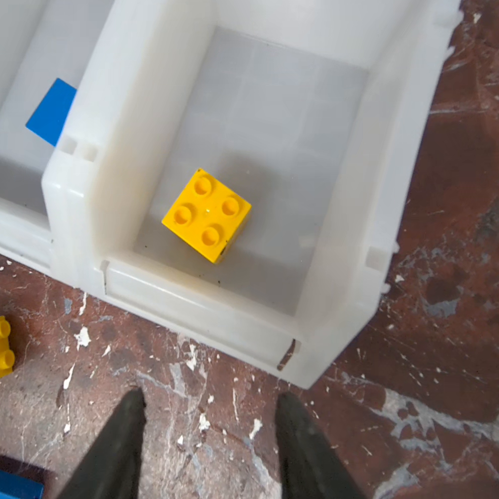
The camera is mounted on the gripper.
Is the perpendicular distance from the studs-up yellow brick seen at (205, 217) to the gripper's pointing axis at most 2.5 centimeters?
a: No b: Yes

b

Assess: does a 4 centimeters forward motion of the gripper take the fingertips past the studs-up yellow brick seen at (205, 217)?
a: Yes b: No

b

